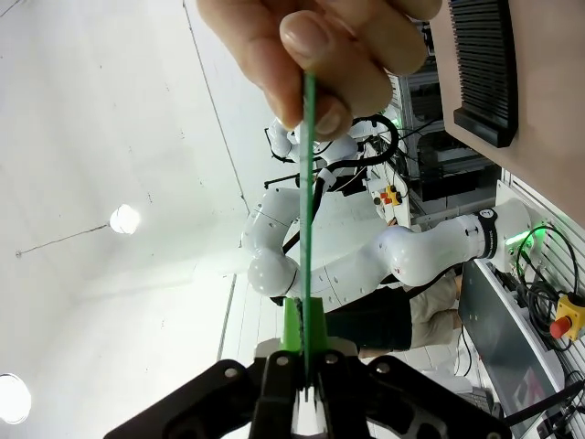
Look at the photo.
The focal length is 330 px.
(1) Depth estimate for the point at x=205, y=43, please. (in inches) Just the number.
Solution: 151.4
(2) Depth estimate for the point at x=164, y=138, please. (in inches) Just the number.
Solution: 179.6
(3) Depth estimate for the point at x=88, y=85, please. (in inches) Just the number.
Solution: 153.5
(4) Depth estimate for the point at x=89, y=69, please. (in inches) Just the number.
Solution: 148.5
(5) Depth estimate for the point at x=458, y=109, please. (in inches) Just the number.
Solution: 24.3
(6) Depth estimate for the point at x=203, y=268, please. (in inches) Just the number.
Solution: 173.3
